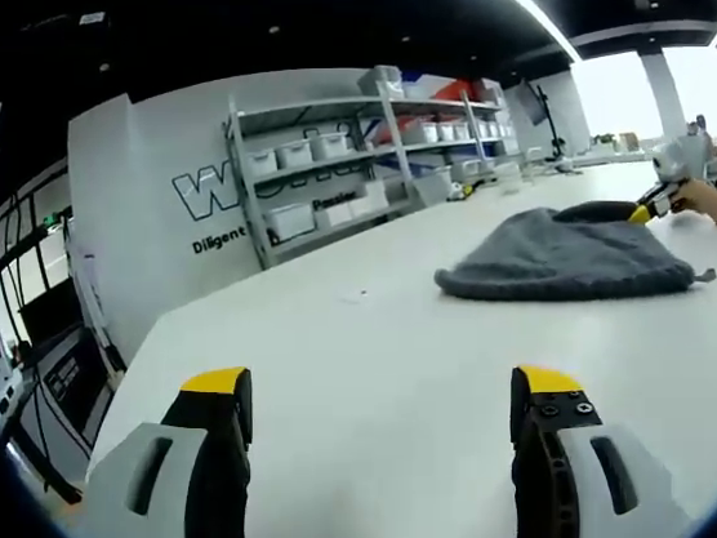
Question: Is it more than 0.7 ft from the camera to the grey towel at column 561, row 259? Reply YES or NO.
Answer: YES

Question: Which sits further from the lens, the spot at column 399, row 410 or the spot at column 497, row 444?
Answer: the spot at column 399, row 410

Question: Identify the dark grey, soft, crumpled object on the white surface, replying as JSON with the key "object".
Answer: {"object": "towel"}

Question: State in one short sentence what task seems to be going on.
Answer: Grippers seem to be handling a cloth on a table, perhaps to fold or straighten it.

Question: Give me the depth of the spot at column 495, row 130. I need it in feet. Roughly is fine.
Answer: about 12 ft

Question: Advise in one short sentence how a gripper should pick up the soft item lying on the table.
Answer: Pinch a raised fold or edge of the cloth between the fingertips and lift it gently.

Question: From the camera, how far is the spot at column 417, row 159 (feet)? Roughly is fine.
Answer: about 11 ft

